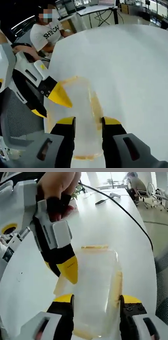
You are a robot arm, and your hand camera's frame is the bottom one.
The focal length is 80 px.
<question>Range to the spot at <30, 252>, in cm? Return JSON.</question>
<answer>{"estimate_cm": 48.0}</answer>
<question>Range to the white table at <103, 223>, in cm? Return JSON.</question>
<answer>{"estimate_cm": 36.9}</answer>
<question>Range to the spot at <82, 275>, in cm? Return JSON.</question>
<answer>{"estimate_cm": 23.4}</answer>
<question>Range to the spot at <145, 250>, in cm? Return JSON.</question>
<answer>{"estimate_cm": 20.5}</answer>
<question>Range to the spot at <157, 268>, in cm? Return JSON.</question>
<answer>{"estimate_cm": 17.0}</answer>
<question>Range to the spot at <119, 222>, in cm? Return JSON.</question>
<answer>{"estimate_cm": 33.6}</answer>
